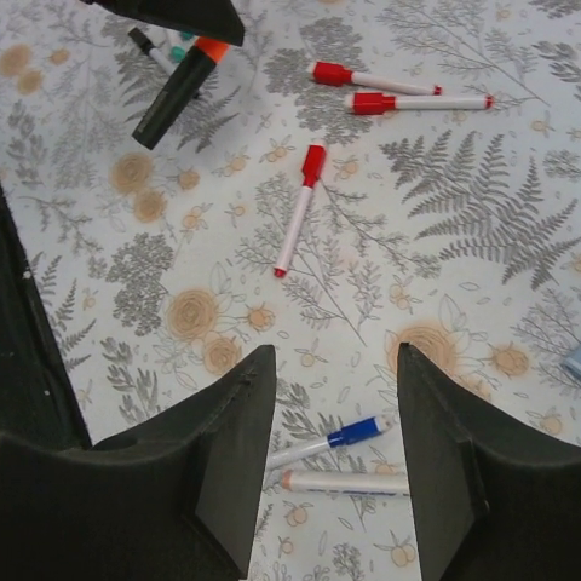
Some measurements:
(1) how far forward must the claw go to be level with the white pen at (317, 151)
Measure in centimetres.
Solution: In the gripper's forward direction, the gap from the tips to the white pen at (317, 151) measures 23.2 cm.
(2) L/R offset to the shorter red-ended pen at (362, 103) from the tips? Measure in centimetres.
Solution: To line the gripper up with the shorter red-ended pen at (362, 103), it needs to move 1.7 cm right.
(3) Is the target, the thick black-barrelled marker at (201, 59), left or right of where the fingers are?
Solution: Relative to my fingers, the thick black-barrelled marker at (201, 59) is on my left.
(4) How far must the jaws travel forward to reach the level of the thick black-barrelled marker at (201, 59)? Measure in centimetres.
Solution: Along the gripper's pointing direction, the thick black-barrelled marker at (201, 59) lies ahead of the fingertips by 23.2 cm.
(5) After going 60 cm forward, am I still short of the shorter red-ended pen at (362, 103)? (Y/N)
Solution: N
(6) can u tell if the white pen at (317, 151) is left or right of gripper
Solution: Relative to the end effector, the white pen at (317, 151) falls on the left.
